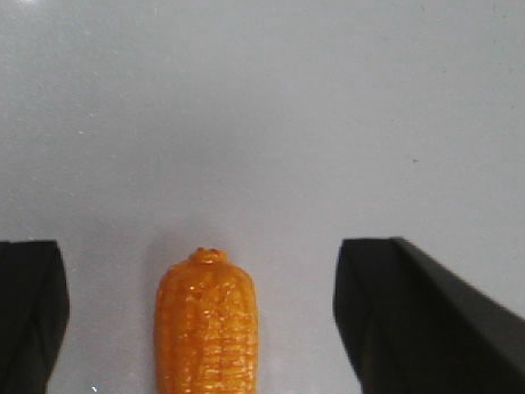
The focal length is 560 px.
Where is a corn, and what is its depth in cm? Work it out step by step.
Location: (207, 344)
Endpoints: (154, 333), (257, 333)
Apparent span = 257 − 154 = 103 px
True span ≈ 4.1 cm
Distance = focal length × true span ÷ apparent span = 560 × 4.1 ÷ 103 = 22.3 cm
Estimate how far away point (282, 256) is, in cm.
27.4
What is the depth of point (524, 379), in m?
0.070
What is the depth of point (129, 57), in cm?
29.5
